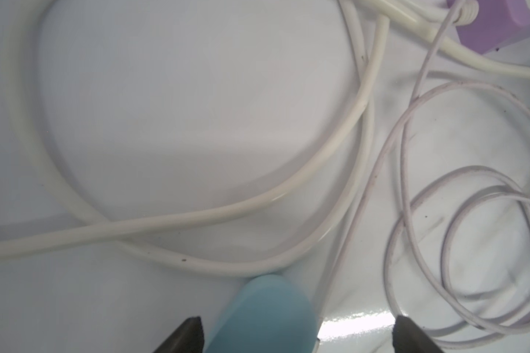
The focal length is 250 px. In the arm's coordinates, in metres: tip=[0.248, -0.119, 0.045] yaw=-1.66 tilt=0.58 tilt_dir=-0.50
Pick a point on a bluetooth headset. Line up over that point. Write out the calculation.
Bluetooth headset: pixel (255, 344)
Spot straight below the gripper: (296, 325)
Gap right in the picture ≈ -0.016 m
Gap up in the picture ≈ -0.004 m
Picture right, in the arm's axes = (cos(yaw), sin(yaw)) = (cos(-1.66), sin(-1.66)) = (-0.089, -0.996)
Picture up, in the arm's axes = (-sin(yaw), cos(yaw)) = (0.996, -0.089)
Move = gap right × picture right + gap up × picture up = -0.016 × (-0.089, -0.996) + (-0.004) × (0.996, -0.089) = (-0.003, 0.016) m
Goal = tip + move = (0.248, -0.119) + (-0.003, 0.016) = (0.245, -0.103) m
Length of the move = √((-0.003)² + 0.016²) = 0.016 m
Lined up before moving (within 0.02 m)? 0.016 < 0.02, so yes
